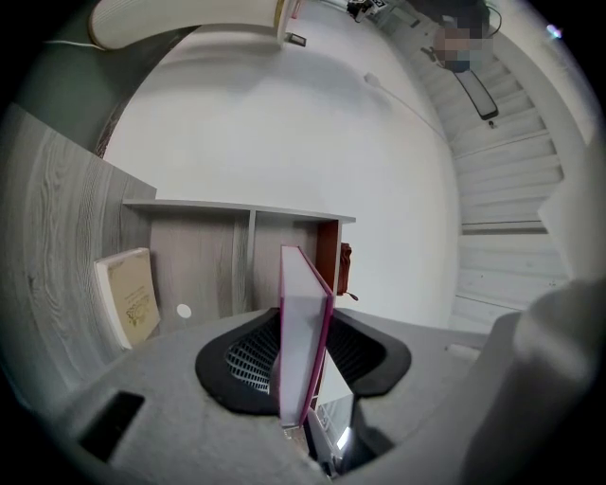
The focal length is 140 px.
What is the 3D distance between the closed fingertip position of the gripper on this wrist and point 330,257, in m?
0.276

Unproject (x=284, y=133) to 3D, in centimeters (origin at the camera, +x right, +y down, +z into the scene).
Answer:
(-7.0, -39.3, 44.9)

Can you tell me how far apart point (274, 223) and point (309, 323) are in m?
0.366

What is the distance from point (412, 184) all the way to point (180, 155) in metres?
1.086

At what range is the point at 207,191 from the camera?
1.239ft

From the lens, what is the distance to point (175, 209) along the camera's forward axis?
290 mm

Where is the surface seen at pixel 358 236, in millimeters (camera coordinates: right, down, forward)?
(218, -16, 548)

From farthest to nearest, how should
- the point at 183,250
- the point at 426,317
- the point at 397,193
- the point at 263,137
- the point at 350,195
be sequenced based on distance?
the point at 426,317 > the point at 397,193 > the point at 350,195 > the point at 263,137 > the point at 183,250

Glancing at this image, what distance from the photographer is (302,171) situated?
0.472 meters

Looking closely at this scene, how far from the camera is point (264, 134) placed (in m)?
0.427

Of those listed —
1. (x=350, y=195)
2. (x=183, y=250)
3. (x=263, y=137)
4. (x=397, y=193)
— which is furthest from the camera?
(x=397, y=193)

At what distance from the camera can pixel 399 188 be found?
0.635 metres

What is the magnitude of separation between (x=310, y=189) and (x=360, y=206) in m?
0.222

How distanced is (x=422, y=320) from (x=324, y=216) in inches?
44.05

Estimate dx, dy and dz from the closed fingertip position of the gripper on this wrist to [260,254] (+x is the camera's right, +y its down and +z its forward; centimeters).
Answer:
(-13.8, -1.1, 31.2)

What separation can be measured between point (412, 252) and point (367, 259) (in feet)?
1.137

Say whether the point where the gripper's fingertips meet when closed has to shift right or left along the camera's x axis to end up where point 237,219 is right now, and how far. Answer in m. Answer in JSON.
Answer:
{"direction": "left", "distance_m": 0.204}

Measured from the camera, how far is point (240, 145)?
1.325ft

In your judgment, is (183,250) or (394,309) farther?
(394,309)

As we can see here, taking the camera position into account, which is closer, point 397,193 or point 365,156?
point 365,156

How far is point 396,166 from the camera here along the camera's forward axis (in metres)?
0.633

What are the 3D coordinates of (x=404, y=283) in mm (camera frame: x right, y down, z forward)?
(546, 234, 660)

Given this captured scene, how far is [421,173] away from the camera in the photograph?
0.723m

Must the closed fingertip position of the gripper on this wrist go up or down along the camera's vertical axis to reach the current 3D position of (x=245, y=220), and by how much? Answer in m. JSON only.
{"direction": "up", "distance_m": 0.113}

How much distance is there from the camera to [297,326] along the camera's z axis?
3.73 inches

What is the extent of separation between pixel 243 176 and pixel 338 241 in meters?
0.349

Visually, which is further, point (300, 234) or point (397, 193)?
point (397, 193)
